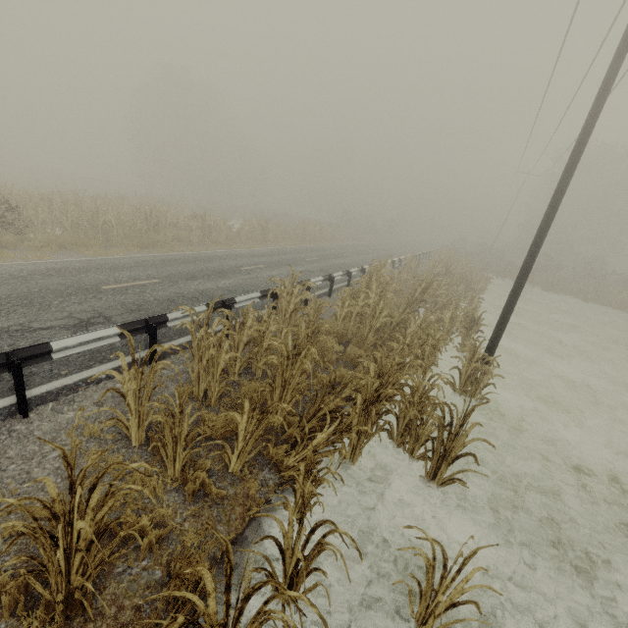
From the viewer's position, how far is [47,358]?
4.68 meters

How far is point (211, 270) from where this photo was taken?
499 inches

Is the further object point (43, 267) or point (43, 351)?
point (43, 267)

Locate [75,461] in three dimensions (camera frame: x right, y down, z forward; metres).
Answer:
(-1.56, 0.97, 2.06)

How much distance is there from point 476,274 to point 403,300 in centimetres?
1227

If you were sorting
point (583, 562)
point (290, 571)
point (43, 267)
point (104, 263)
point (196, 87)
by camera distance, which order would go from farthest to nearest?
point (196, 87)
point (104, 263)
point (43, 267)
point (583, 562)
point (290, 571)

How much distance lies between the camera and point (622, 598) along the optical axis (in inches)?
165

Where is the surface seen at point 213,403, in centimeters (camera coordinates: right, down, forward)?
(-172, 154, 538)

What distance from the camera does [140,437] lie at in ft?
14.2

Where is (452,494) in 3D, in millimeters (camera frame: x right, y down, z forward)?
(2327, 3017, 5262)

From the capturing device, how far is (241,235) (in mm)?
22922

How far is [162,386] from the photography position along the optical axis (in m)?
4.20

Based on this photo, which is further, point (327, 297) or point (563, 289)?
point (563, 289)

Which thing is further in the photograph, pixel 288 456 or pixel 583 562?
pixel 583 562

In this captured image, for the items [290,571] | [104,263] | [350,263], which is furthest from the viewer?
[350,263]

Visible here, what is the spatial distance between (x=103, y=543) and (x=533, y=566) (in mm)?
5428

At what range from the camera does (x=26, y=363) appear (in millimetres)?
4465

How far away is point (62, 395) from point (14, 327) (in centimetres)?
248
